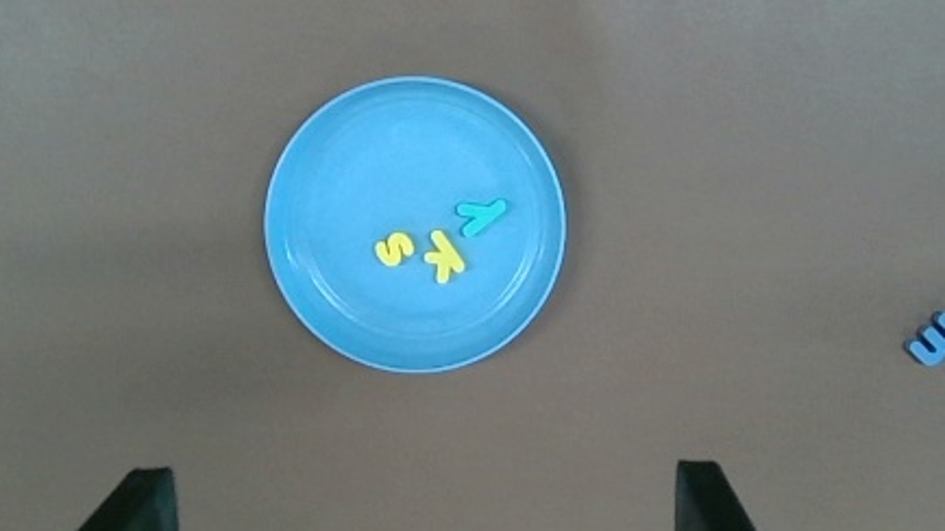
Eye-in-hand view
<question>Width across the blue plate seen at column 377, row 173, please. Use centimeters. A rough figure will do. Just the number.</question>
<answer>20</answer>
